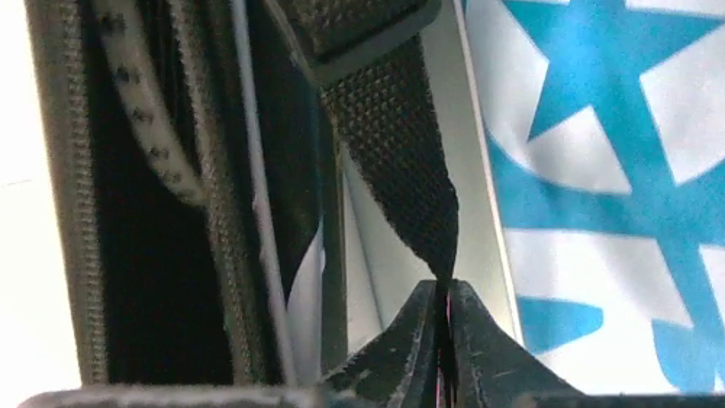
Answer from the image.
Is the left half of the image free of the part of the blue bag located at (674,121)?
Yes.
For a person standing where the camera is and facing the same way, which hand, right or left, is nearer to the blue bag located at (674,121)?
Right.
